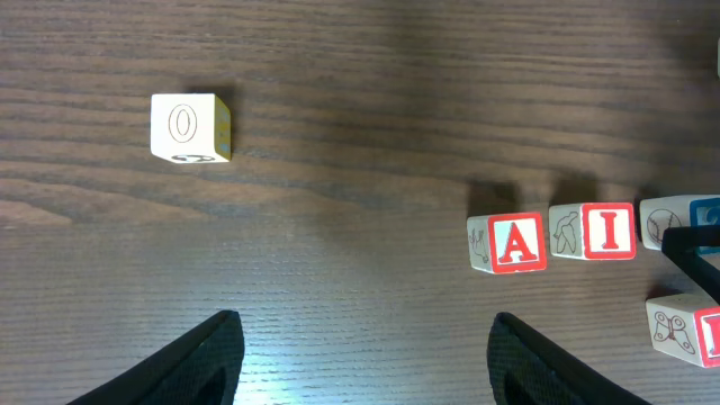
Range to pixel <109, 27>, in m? 0.208 meters.
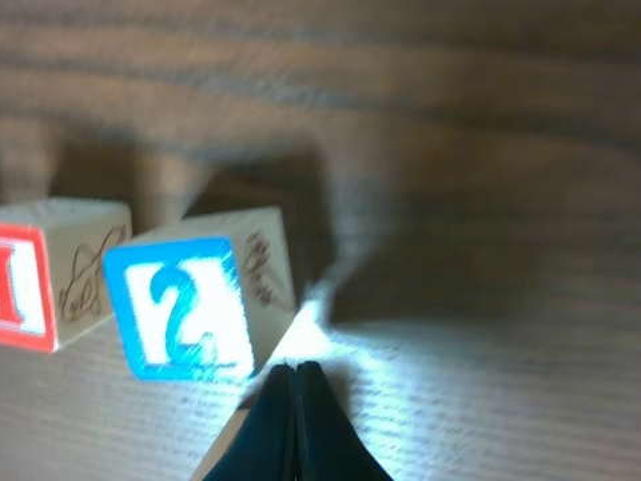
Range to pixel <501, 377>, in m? 0.104 meters.
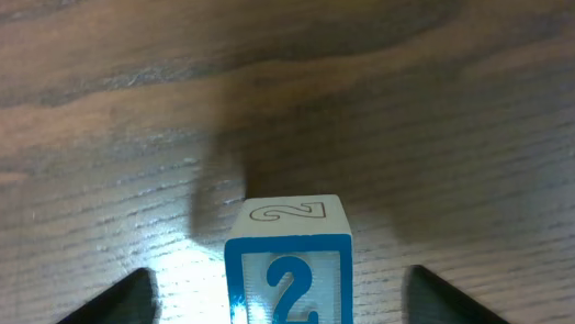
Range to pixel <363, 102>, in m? 0.103 meters.
